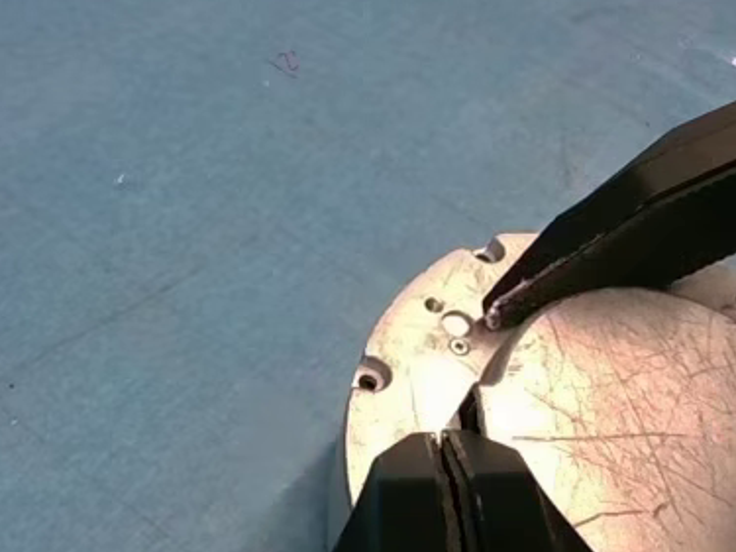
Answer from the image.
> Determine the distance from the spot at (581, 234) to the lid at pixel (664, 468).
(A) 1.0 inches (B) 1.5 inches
B
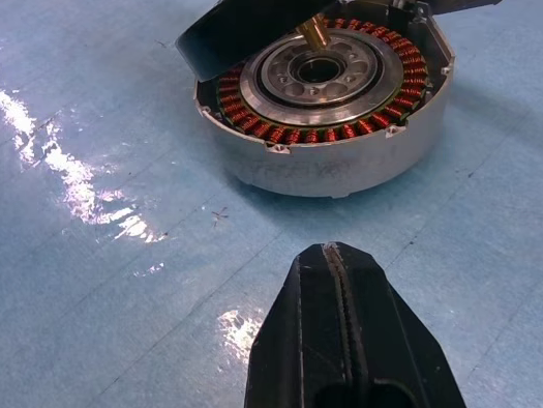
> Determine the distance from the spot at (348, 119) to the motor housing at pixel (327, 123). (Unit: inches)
0.3 inches
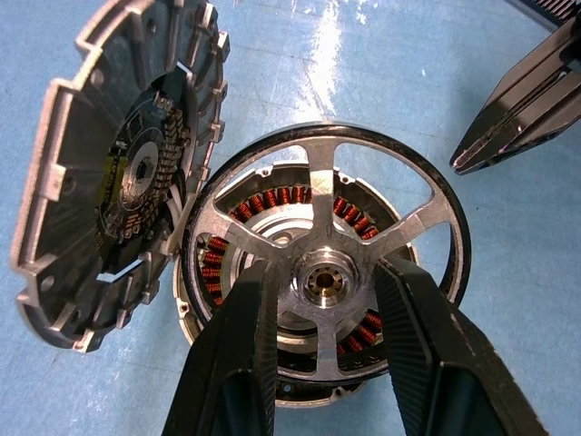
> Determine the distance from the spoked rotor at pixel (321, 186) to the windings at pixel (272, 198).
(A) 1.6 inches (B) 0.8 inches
A
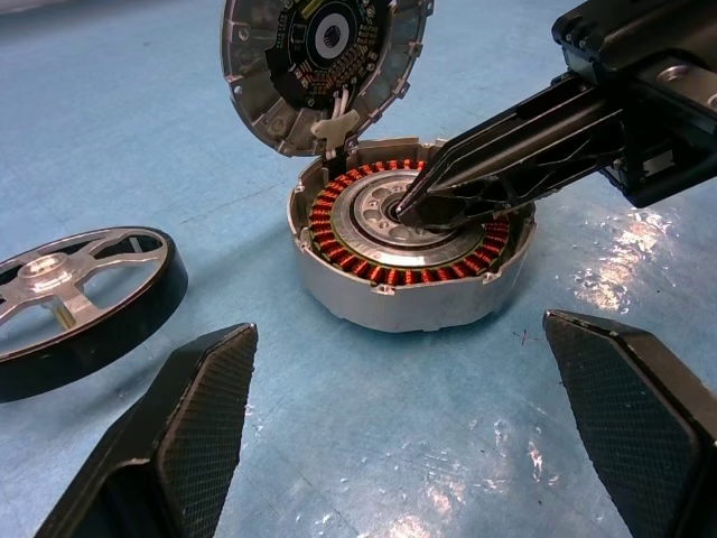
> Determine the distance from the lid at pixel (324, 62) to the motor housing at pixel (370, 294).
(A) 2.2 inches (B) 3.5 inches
B
